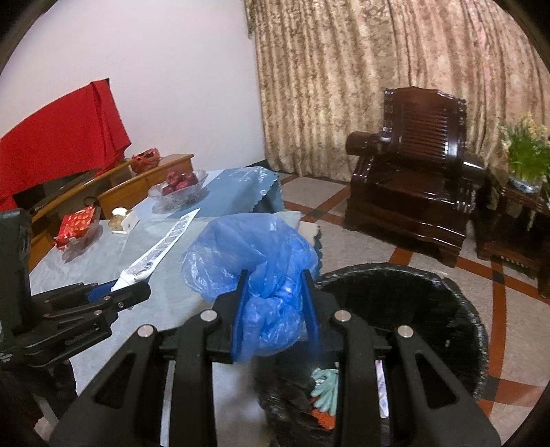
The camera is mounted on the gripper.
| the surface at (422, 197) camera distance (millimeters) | 903 |
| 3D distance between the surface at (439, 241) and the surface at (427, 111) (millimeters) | 995 |
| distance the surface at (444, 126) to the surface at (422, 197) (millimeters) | 748 |
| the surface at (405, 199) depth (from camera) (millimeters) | 981 |
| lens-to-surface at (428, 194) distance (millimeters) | 913 |
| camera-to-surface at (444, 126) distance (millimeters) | 1031 |
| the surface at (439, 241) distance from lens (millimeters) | 889 |
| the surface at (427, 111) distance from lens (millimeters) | 1097 |
